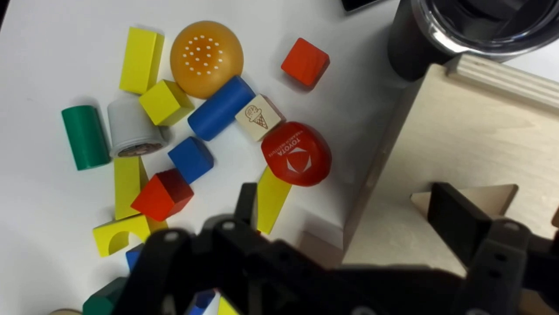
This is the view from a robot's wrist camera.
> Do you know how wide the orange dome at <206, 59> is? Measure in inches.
About 2.7 inches, judging by the image.
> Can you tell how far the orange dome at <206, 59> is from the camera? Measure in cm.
About 27.9 centimeters.
